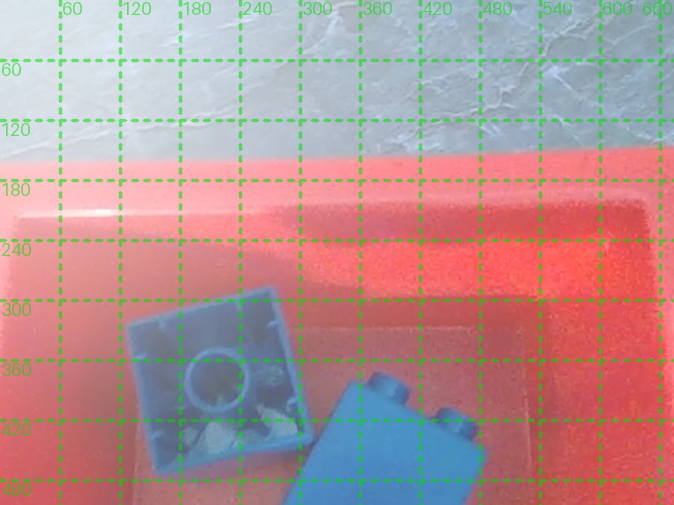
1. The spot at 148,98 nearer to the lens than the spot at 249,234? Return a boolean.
False
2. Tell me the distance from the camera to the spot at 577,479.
That's 5.8 in.
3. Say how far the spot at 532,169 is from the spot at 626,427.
They're about 1.8 in apart.
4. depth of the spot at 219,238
5.0 in from the camera.
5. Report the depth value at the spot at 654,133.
It's 8.3 in away.
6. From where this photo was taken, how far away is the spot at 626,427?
Its depth is about 4.9 in.
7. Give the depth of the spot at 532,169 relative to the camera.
4.8 in, roughly.
